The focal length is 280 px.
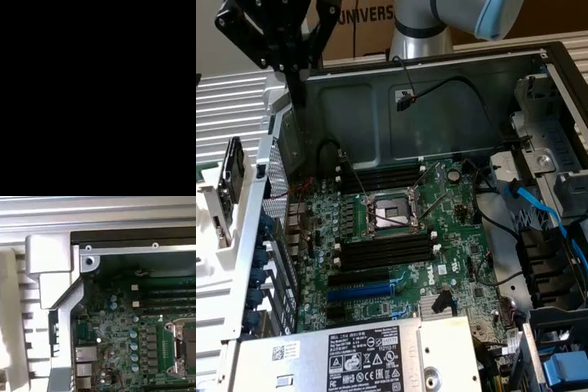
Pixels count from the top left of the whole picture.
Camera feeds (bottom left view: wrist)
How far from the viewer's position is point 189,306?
0.354 m

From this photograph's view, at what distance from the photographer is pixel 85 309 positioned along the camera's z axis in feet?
1.133

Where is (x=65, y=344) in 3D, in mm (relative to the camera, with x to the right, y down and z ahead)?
(-25, 40, 224)

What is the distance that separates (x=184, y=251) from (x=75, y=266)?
0.084m

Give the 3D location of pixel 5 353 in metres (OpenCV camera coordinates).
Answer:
(-0.117, 0.076, 0.363)

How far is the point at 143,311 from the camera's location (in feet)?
1.163

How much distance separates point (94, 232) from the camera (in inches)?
8.59

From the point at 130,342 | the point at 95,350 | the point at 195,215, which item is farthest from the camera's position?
the point at 195,215

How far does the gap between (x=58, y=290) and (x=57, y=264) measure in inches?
0.76

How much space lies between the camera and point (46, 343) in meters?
0.381

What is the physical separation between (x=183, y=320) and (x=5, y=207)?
0.941 feet

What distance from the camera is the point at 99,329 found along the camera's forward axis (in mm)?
360

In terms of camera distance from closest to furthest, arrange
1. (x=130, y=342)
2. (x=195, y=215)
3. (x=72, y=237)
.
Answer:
(x=72, y=237)
(x=130, y=342)
(x=195, y=215)

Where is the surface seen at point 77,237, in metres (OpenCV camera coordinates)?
(-0.015, -0.042, 0.219)

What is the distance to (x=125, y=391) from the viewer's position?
1.137ft

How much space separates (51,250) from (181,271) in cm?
19.3

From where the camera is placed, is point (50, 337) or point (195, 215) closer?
point (50, 337)

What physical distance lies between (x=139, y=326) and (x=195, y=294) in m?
0.082

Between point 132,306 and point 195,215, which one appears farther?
point 195,215

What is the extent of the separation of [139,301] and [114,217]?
127mm

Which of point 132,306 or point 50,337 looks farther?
point 132,306

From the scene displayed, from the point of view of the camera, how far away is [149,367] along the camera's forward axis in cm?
34.6

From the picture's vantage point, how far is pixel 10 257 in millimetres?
397
